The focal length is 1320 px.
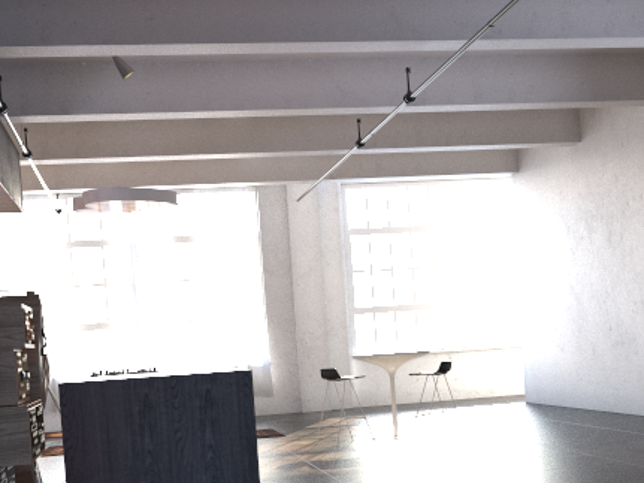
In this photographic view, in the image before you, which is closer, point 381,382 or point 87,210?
point 87,210

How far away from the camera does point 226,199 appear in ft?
72.2

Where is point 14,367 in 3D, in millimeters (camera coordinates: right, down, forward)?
(-788, 327, 3481)

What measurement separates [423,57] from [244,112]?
193 centimetres

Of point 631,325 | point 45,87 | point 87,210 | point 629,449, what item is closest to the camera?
point 629,449

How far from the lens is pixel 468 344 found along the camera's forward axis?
2265 cm

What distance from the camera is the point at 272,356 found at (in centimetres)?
2189

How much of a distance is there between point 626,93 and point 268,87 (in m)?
3.81

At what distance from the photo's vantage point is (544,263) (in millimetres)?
18778

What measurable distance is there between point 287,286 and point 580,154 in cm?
656

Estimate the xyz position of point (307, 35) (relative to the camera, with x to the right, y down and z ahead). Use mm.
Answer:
(-105, -1608, 10739)

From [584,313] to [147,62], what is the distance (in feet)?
22.4

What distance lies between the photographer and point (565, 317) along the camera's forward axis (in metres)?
17.9

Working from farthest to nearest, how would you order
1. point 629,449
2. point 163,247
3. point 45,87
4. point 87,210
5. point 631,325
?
1. point 163,247
2. point 631,325
3. point 87,210
4. point 45,87
5. point 629,449

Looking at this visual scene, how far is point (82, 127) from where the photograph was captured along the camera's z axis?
53.2ft

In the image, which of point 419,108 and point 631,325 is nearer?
point 419,108

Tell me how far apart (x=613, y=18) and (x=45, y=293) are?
41.6 ft

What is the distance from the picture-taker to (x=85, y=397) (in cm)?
799

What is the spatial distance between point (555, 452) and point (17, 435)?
28.3 feet

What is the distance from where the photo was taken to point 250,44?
35.1 feet

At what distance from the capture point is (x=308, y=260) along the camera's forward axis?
72.1 feet

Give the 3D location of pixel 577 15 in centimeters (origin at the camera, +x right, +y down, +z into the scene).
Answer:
(211, -186, 1106)

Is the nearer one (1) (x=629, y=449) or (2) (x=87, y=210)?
(1) (x=629, y=449)
